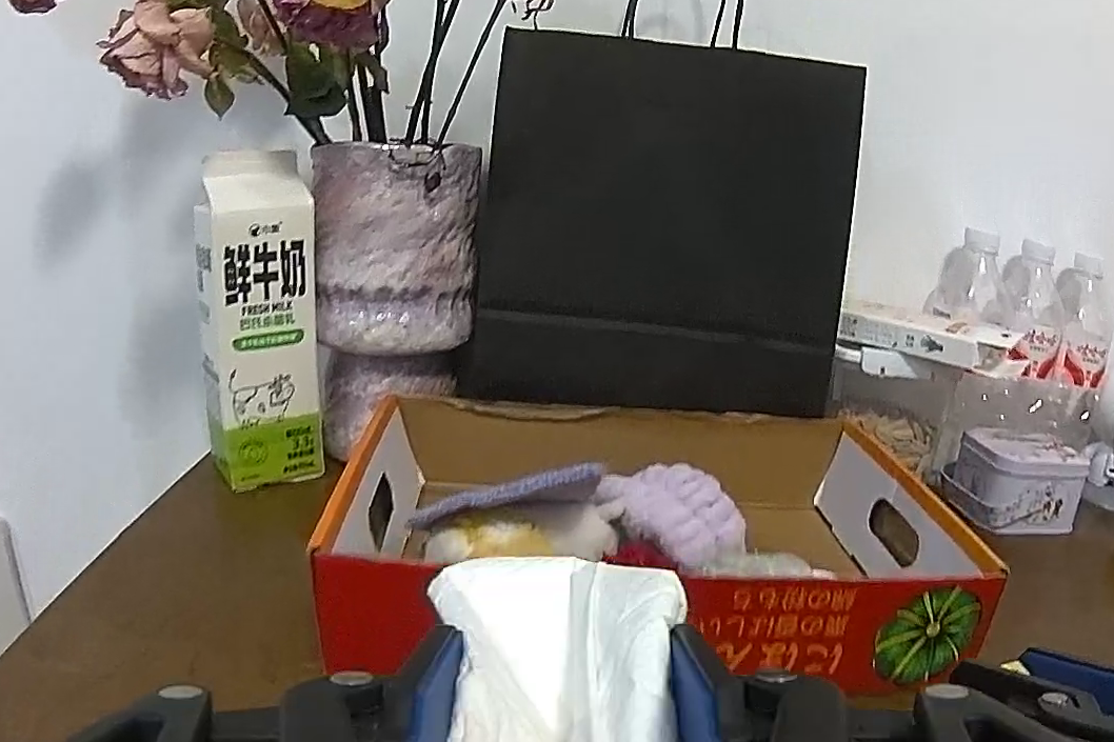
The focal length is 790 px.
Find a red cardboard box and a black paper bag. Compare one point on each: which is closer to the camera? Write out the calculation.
Red cardboard box: at (912, 601), depth: about 33.8 cm
Black paper bag: at (665, 216), depth: about 51.4 cm
Depths: 33.8 < 51.4
Closer: red cardboard box
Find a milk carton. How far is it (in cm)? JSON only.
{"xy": [256, 212], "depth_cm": 47.1}
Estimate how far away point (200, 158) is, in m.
0.605
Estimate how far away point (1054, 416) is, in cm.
61.3
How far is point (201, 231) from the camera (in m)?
0.475
